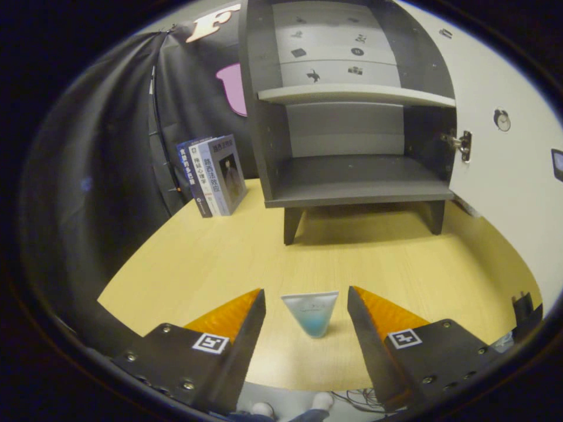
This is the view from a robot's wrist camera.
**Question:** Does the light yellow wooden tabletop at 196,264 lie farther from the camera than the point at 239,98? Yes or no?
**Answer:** No

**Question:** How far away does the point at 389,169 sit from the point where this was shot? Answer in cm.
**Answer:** Around 35.4 cm

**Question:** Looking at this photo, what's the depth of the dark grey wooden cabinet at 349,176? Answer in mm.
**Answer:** Around 348 mm

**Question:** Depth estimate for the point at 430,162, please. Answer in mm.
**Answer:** Around 319 mm

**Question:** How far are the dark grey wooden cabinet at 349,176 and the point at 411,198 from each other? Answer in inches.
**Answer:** Around 5.1 in

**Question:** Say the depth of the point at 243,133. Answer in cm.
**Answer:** Around 64.1 cm

